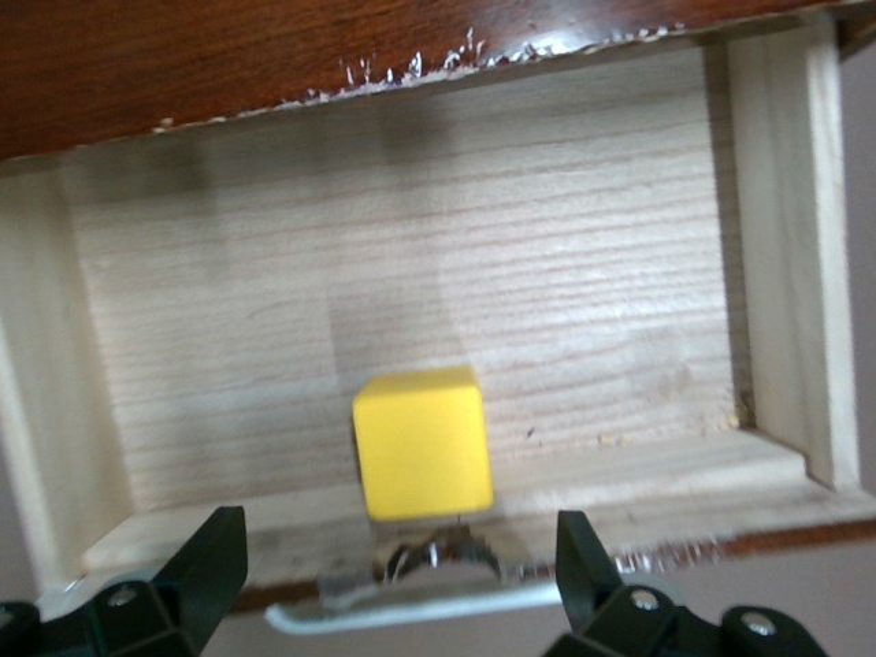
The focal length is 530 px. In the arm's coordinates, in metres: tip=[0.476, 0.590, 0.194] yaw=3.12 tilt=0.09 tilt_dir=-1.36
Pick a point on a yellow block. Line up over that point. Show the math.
Yellow block: at (422, 441)
Going straight down, the gripper lands at: (414, 483)
Gap right in the image ≈ 0.003 m
Gap up in the image ≈ 0.016 m
Image right, in the arm's axes = (cos(yaw), sin(yaw)) = (cos(3.12), sin(3.12)) = (-1.000, 0.022)
Image up, in the arm's axes = (-sin(yaw), cos(yaw)) = (-0.022, -1.000)
Move = gap right × image right + gap up × image up = 0.003 × (-1.000, 0.022) + 0.016 × (-0.022, -1.000) = (-0.003, -0.016) m
Target = tip + move = (0.476, 0.590) + (-0.003, -0.016) = (0.473, 0.574) m
Distance to move = √((-0.003)² + (-0.016)²) = 0.016 m
Lined up before moving (within 0.02 m)? 0.016 < 0.02, so yes
